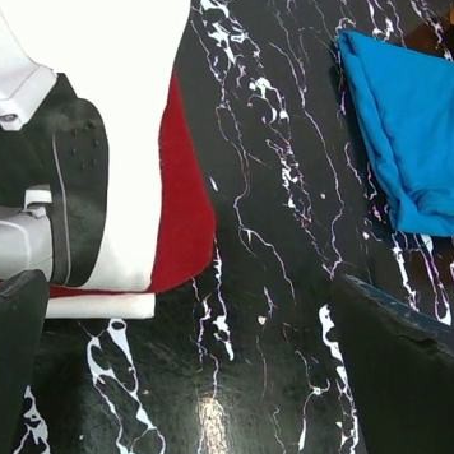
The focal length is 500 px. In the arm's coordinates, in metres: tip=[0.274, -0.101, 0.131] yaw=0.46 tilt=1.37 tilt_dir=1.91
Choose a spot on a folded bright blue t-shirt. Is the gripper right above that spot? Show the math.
Folded bright blue t-shirt: at (436, 151)
Going straight down, the gripper lands at: (67, 363)
Gap right in the image: about 0.299 m
Gap up in the image: about 0.211 m
Image right, in the arm's axes = (cos(yaw), sin(yaw)) = (cos(0.46), sin(0.46)) = (0.896, 0.444)
Image up, in the arm's axes = (-sin(yaw), cos(yaw)) = (-0.444, 0.896)
Move = gap right * image right + gap up * image up = 0.299 * (0.896, 0.444) + 0.211 * (-0.444, 0.896) = (0.174, 0.322) m
New position = tip + move = (0.274, -0.101) + (0.174, 0.322) = (0.448, 0.221) m
Length of the move = sqrt(0.174^2 + 0.322^2) = 0.366 m
Lined up (within 0.02 m)? 0.366 >= 0.02, so no
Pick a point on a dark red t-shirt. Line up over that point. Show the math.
Dark red t-shirt: at (191, 208)
Going straight down, the gripper lands at: (67, 363)
Gap right in the image: about 0.027 m
Gap up in the image: about 0.059 m
Image right, in the arm's axes = (cos(yaw), sin(yaw)) = (cos(0.46), sin(0.46)) = (0.896, 0.444)
Image up, in the arm's axes = (-sin(yaw), cos(yaw)) = (-0.444, 0.896)
Move = gap right * image right + gap up * image up = 0.027 * (0.896, 0.444) + 0.059 * (-0.444, 0.896) = (-0.002, 0.065) m
New position = tip + move = (0.274, -0.101) + (-0.002, 0.065) = (0.272, -0.036) m
Length of the move = sqrt((-0.002)^2 + 0.065^2) = 0.065 m
Already lined up (within 0.02 m)? 0.065 >= 0.02, so no
